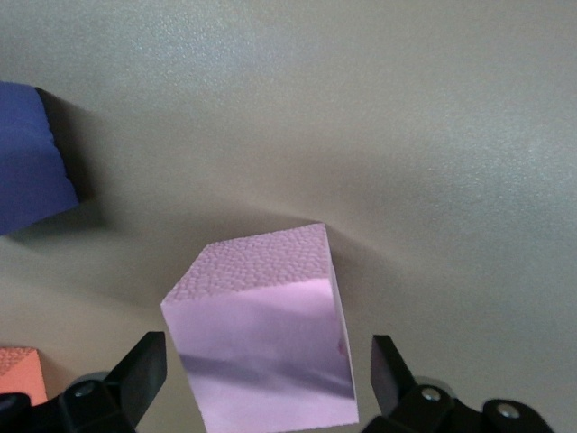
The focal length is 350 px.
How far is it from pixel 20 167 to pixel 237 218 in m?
0.093

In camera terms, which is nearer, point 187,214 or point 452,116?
point 452,116

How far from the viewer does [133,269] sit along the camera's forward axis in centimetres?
18.5

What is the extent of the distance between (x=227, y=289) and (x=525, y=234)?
0.466 feet

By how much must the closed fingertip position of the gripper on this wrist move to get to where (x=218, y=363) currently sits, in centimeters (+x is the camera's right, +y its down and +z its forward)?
(-1.6, -1.0, -3.7)

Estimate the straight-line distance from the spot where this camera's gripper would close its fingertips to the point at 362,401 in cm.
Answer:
7.6

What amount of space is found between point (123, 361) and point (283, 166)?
102 millimetres

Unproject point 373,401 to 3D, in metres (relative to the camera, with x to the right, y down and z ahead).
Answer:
(0.047, 0.104, 0.199)

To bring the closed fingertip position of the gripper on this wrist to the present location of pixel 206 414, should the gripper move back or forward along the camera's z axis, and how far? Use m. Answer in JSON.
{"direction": "back", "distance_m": 0.030}

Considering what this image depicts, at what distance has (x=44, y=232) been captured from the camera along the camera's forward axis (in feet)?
0.597

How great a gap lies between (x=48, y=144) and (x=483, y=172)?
201mm

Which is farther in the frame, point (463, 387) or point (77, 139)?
point (463, 387)

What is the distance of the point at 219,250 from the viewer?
165 mm

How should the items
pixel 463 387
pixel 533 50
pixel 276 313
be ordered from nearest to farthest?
pixel 276 313 → pixel 533 50 → pixel 463 387

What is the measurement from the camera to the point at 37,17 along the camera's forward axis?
0.152 m

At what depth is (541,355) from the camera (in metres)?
0.184

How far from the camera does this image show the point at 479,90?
0.149 m

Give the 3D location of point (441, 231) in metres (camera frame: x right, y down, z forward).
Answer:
(0.072, 0.005, 0.168)

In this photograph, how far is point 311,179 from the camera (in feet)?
0.541

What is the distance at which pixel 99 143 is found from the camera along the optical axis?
0.546 feet

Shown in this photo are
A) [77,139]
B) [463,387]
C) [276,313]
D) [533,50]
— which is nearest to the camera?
[276,313]

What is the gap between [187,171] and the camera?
0.550 ft

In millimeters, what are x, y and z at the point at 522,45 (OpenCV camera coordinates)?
(96, -72, 143)

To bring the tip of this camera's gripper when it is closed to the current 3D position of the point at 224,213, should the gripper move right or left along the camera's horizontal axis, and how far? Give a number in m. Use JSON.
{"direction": "left", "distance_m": 0.023}

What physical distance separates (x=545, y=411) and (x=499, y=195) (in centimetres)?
13.1
